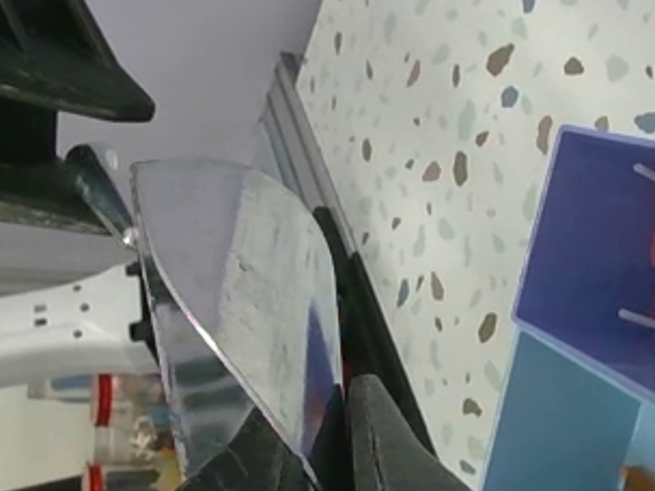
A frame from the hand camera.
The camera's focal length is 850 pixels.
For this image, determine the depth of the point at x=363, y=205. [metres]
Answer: Close to 0.627 m.
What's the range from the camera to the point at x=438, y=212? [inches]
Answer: It's 20.5 in away.
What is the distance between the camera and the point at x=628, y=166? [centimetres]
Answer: 30.9 cm from the camera.
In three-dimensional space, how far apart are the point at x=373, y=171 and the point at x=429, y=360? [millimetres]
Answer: Around 157 mm, point to point.
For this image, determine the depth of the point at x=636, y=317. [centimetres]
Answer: 31.0 cm from the camera.
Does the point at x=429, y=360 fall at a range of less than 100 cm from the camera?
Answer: Yes.
